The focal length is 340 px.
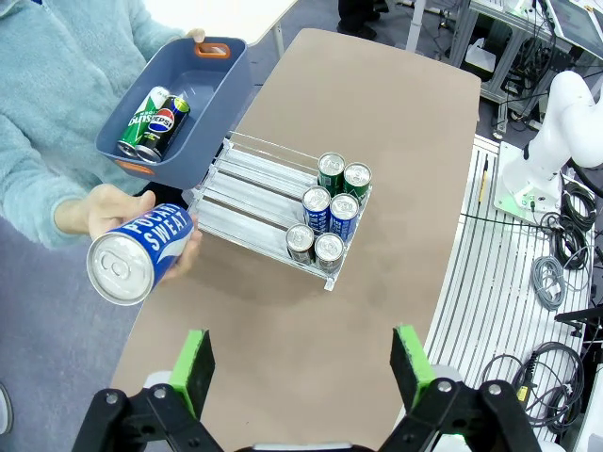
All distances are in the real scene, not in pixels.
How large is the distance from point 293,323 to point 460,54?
179.0 centimetres

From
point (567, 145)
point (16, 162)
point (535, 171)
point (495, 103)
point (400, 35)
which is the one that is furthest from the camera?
point (400, 35)

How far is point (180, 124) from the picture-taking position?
547mm

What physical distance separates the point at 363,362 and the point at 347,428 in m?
0.14

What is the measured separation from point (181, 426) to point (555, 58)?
2194mm

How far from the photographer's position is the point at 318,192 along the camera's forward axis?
1.999ft

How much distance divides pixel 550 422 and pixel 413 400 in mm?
919

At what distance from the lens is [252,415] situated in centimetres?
60.7

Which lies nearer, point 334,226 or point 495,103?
point 334,226

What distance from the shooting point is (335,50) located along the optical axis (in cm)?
93.5

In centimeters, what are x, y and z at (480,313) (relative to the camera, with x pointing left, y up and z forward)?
(-45.5, -21.8, 77.6)

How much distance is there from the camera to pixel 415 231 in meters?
0.72

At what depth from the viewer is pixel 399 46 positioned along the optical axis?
6.958ft

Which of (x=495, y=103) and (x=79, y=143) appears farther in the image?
(x=495, y=103)

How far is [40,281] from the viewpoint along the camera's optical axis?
5.436 ft

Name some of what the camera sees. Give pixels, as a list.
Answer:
- blue-and-white can (138,255)
- dark blue tub (204,103)

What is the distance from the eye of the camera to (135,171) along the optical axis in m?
0.51

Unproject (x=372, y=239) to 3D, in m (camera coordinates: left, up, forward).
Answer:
(-0.149, -0.024, 0.722)
